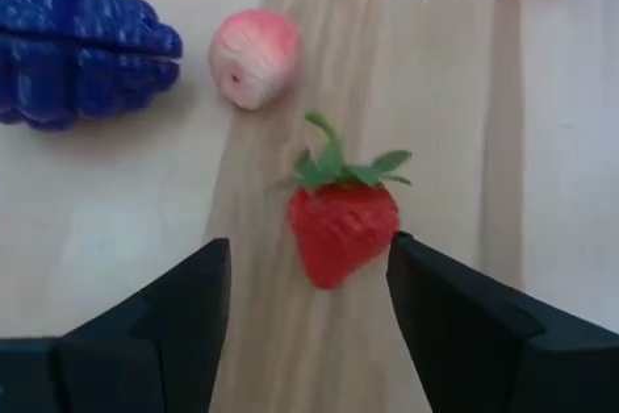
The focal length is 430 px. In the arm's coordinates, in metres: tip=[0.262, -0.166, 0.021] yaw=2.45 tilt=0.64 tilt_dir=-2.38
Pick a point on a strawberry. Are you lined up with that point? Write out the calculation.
Strawberry: pixel (342, 218)
Going straight down, the gripper lands at: (292, 263)
Offset right in the image ≈ 0.010 m
Offset up in the image ≈ 0.010 m
Image right, in the arm's axes = (cos(yaw), sin(yaw)) = (cos(2.45), sin(2.45)) = (-0.770, 0.638)
Image up, in the arm's axes = (-sin(yaw), cos(yaw)) = (-0.638, -0.770)
Move = offset right × image right + offset up × image up = 0.010 × (-0.770, 0.638) + 0.010 × (-0.638, -0.770) = (-0.014, -0.001) m
Target = tip + move = (0.262, -0.166) + (-0.014, -0.001) = (0.248, -0.167) m
Length of the move = √((-0.014)² + (-0.001)²) = 0.014 m
Lined up (within 0.02 m)? 0.014 < 0.02, so yes
